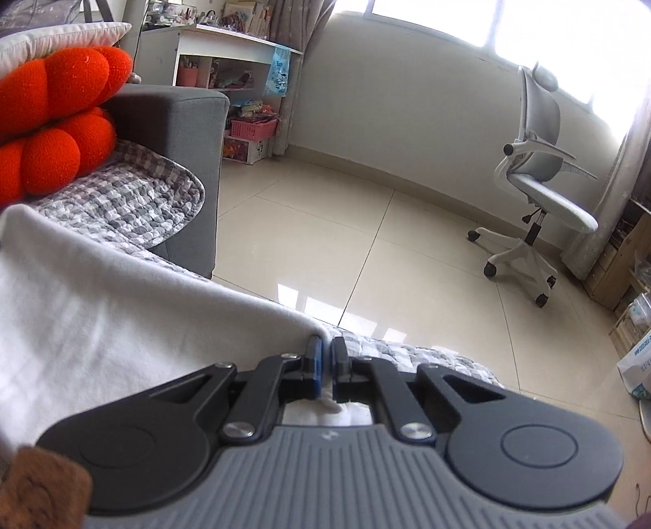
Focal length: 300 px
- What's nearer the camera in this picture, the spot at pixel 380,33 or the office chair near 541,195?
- The office chair near 541,195.
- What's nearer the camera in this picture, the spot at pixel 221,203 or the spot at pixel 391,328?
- The spot at pixel 391,328.
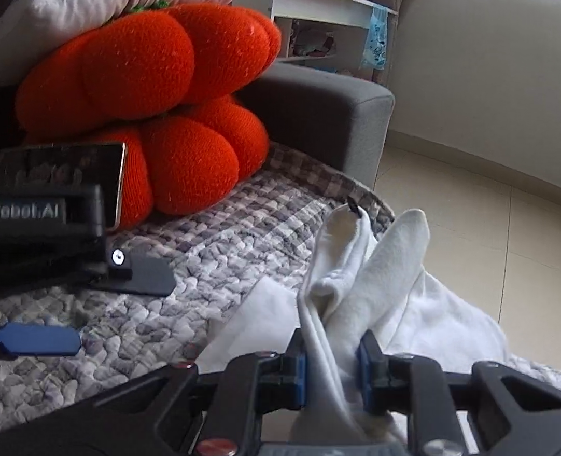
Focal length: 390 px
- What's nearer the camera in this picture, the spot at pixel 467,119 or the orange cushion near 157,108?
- The orange cushion near 157,108.
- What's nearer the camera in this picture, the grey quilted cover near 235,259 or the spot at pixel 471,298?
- The grey quilted cover near 235,259.
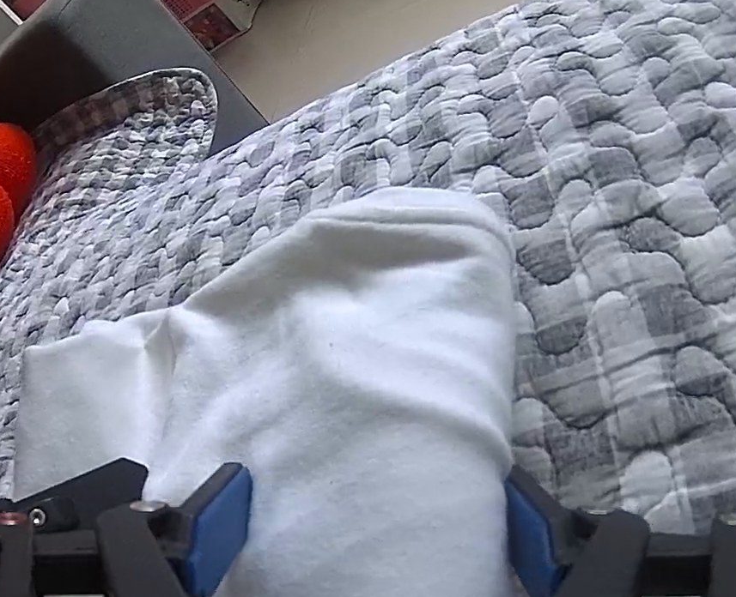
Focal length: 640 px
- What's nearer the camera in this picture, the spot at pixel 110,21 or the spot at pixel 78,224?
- The spot at pixel 78,224.
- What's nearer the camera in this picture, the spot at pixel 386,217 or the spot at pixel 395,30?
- The spot at pixel 386,217.
